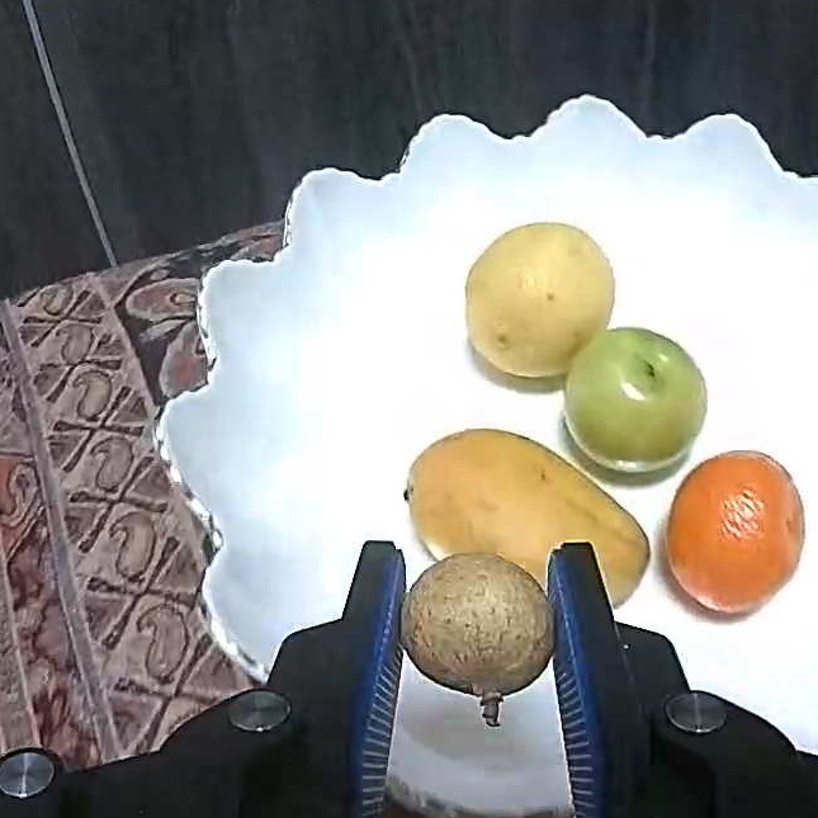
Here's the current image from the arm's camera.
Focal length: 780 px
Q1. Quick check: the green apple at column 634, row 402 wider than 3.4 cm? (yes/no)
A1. Yes.

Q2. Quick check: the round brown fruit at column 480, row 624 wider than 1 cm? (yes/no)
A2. Yes.

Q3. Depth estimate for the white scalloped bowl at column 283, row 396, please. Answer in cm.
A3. 25.4 cm.

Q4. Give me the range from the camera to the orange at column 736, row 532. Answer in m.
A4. 0.208 m.

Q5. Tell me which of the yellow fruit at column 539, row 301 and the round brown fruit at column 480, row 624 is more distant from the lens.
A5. The yellow fruit.

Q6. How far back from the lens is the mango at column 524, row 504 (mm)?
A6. 220 mm.

